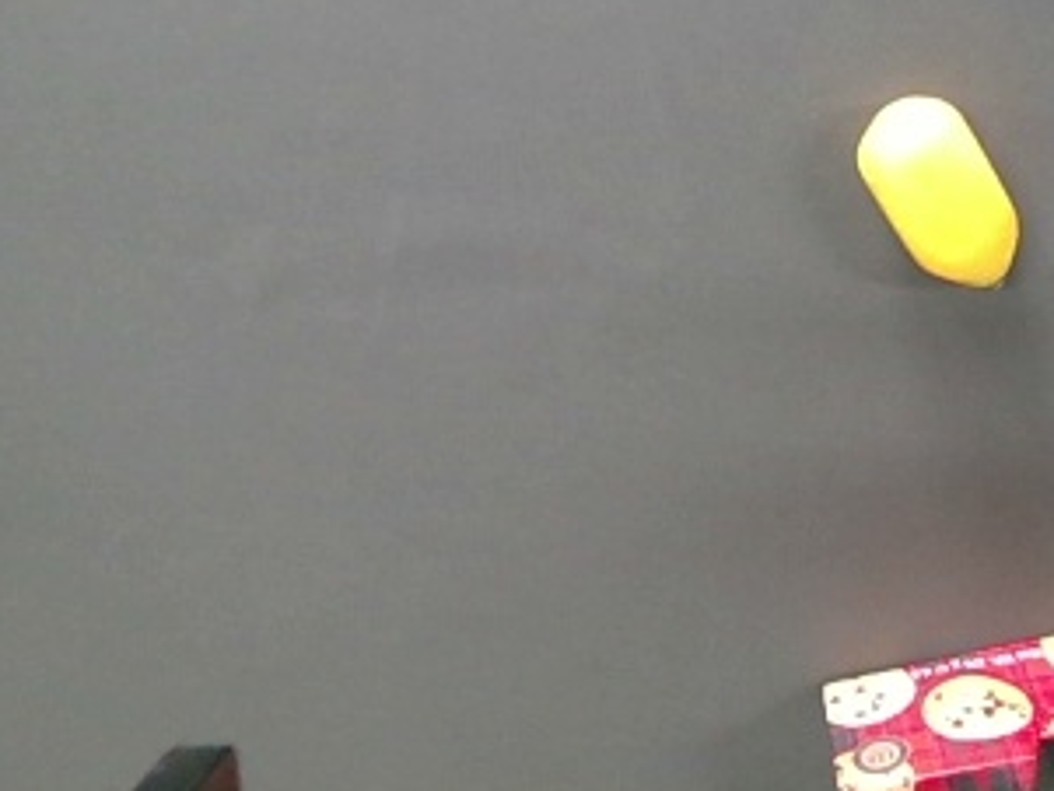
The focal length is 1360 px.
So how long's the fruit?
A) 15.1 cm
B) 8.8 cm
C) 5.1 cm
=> B
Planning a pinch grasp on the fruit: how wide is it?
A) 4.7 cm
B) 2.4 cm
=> A
